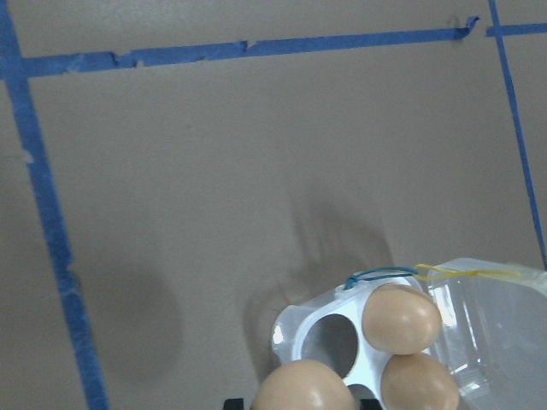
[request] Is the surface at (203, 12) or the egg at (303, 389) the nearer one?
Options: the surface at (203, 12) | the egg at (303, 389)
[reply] the egg at (303, 389)
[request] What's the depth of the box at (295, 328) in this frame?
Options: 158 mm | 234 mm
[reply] 234 mm
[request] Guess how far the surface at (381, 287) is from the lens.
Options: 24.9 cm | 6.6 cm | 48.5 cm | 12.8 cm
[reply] 24.9 cm
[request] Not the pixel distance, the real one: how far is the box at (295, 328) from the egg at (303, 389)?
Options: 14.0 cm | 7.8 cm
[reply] 7.8 cm
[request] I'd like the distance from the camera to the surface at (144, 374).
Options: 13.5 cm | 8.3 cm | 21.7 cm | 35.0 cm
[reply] 21.7 cm
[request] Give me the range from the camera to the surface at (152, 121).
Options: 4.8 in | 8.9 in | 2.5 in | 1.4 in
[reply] 8.9 in
